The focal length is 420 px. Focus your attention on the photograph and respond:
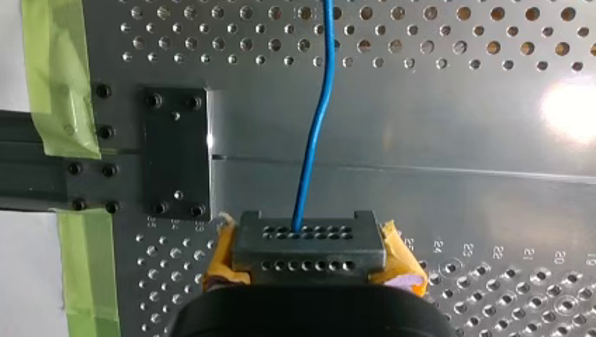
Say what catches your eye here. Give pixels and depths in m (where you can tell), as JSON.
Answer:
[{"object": "blue cable", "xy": [314, 132]}, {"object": "black bolted plate", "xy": [175, 150], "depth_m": 0.315}]

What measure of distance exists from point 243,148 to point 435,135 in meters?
0.134

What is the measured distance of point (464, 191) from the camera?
0.950 feet

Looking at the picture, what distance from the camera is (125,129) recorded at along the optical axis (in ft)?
1.059

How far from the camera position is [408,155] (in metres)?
0.290

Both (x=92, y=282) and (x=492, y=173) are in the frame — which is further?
(x=92, y=282)

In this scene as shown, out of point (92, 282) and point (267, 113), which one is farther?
point (92, 282)

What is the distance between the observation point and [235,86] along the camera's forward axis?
300 mm

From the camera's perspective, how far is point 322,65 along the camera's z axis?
0.286 meters

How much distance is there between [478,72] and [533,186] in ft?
0.275

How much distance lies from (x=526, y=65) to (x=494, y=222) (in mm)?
104

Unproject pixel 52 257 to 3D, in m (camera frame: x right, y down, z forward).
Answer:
(-0.211, 0.066, 0.363)

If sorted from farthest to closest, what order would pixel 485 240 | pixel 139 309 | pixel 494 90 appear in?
pixel 139 309
pixel 485 240
pixel 494 90

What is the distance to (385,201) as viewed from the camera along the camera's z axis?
0.986 ft

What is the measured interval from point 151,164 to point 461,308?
25.5 centimetres

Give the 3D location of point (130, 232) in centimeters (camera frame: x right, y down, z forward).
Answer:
(-13.7, 4.2, 34.3)

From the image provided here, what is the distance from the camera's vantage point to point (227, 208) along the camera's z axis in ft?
1.062

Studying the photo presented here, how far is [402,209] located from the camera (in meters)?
0.300
